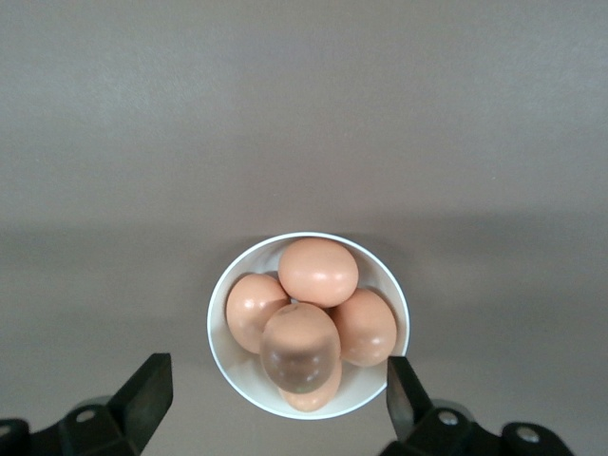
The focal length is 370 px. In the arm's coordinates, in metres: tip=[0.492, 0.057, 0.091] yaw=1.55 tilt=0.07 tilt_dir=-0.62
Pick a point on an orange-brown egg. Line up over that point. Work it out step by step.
Orange-brown egg: at (317, 268)
Going straight down, the gripper lands at: (284, 348)
Offset right in the image ≈ 0.015 m
Offset up in the image ≈ 0.031 m
Image right, in the arm's axes = (cos(yaw), sin(yaw)) = (cos(1.55), sin(1.55)) = (0.021, 1.000)
Image up, in the arm's axes = (-sin(yaw), cos(yaw)) = (-1.000, 0.021)
Move = offset right × image right + offset up × image up = 0.015 × (0.021, 1.000) + 0.031 × (-1.000, 0.021) = (-0.031, 0.016) m
New position = tip + move = (0.492, 0.057) + (-0.031, 0.016) = (0.461, 0.073) m
Distance to move = √((-0.031)² + 0.016²) = 0.035 m
Lined up before the move (within 0.02 m)? 0.035 ≥ 0.02, so no
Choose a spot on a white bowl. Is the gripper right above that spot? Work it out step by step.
White bowl: at (241, 368)
Going straight down, the gripper lands at: (284, 348)
Offset right in the image ≈ -0.032 m
Offset up in the image ≈ -0.038 m
Image right, in the arm's axes = (cos(yaw), sin(yaw)) = (cos(1.55), sin(1.55)) = (0.021, 1.000)
Image up, in the arm's axes = (-sin(yaw), cos(yaw)) = (-1.000, 0.021)
Move = offset right × image right + offset up × image up = -0.032 × (0.021, 1.000) + (-0.038) × (-1.000, 0.021) = (0.037, -0.033) m
New position = tip + move = (0.492, 0.057) + (0.037, -0.033) = (0.529, 0.024) m
Distance to move = √(0.037² + (-0.033)²) = 0.050 m
Lined up (within 0.02 m)? 0.050 ≥ 0.02, so no
